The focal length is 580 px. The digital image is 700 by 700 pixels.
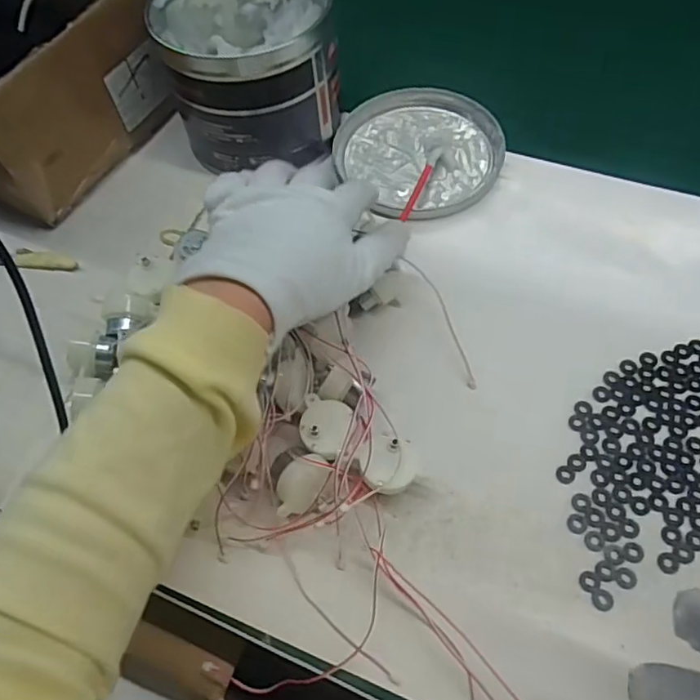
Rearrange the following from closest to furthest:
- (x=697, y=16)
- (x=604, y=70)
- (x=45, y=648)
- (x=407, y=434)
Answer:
(x=45, y=648) → (x=407, y=434) → (x=697, y=16) → (x=604, y=70)

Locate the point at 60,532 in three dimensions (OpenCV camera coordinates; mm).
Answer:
(-115, 73, 228)

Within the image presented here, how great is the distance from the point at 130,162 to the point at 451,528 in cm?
38.1

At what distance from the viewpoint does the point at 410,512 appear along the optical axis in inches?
12.54

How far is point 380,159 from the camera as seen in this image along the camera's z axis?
0.458 meters

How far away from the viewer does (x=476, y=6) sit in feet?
3.170

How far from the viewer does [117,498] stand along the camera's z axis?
235mm

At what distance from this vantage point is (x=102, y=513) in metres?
0.234

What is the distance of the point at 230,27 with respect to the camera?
0.479 metres

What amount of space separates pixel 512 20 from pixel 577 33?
11.1cm

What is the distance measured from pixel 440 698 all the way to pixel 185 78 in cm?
41.8

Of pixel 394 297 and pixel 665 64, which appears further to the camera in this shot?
pixel 665 64

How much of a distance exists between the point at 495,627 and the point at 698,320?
234 mm

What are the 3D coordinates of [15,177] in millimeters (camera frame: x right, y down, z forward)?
(-229, -117, 404)

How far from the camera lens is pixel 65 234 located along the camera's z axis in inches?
17.46

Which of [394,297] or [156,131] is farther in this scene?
[156,131]

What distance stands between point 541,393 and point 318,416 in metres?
0.138

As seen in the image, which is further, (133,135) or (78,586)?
(133,135)

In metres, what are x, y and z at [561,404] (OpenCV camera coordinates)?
(0.128, 0.033, 0.344)

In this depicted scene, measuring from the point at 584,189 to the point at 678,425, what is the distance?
19.0cm

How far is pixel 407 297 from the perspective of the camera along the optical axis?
1.272 ft

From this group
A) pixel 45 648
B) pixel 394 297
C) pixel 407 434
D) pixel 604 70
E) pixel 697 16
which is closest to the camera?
pixel 45 648

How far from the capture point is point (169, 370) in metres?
0.245
